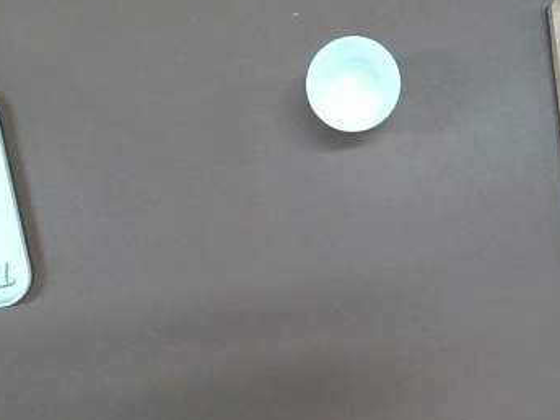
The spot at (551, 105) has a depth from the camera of 56.4 cm.
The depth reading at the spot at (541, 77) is 56.6 cm.
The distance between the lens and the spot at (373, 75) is 54.3 cm.
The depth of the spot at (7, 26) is 66.1 cm.
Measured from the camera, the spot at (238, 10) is 61.9 cm away.
